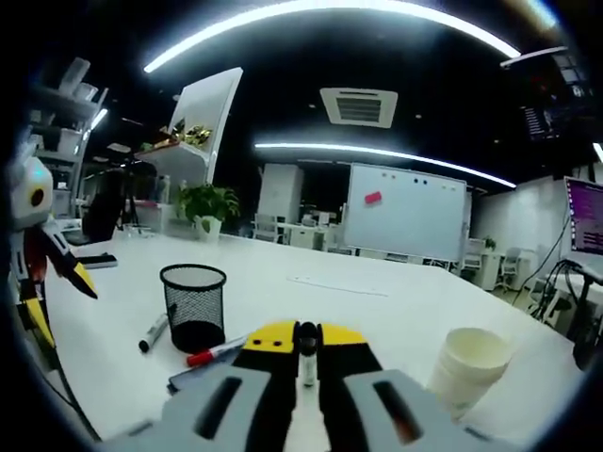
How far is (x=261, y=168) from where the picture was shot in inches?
213.79

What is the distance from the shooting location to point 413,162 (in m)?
3.957

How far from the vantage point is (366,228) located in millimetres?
1297

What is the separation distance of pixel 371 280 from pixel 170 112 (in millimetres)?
4108

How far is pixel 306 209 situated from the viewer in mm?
5730

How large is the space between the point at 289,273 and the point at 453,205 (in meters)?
1.211

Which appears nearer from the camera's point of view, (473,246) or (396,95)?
(396,95)

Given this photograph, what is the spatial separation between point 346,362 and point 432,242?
1372 millimetres

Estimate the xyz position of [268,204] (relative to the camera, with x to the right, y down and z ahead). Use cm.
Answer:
(-116.1, -59.5, 544.3)

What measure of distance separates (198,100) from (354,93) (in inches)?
66.23

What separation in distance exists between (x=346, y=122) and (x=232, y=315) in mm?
2986

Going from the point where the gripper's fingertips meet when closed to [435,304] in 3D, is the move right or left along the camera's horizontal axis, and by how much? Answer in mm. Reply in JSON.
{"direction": "right", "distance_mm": 329}

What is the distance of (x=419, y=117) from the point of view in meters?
2.211

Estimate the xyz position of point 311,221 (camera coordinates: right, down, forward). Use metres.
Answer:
(0.046, -0.120, 5.490)

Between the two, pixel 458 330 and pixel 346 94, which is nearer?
pixel 458 330

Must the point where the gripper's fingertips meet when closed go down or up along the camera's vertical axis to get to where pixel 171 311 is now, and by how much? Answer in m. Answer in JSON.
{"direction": "down", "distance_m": 0.042}

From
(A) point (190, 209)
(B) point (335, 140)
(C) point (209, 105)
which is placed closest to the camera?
(A) point (190, 209)

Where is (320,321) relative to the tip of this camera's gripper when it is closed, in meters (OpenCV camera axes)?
(0.009, 0.119, 0.206)

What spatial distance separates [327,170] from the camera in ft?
18.026

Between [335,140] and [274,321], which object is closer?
[274,321]

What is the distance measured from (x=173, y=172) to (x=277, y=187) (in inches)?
166.62

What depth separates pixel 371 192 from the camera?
1.289 m

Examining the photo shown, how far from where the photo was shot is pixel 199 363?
0.158m

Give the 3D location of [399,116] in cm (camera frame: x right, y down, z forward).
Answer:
(131.6, -160.4, 236.5)

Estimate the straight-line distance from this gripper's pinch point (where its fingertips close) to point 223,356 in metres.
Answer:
0.158

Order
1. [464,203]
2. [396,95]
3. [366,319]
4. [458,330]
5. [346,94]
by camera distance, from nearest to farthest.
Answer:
1. [458,330]
2. [366,319]
3. [464,203]
4. [396,95]
5. [346,94]

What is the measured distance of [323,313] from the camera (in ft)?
1.219
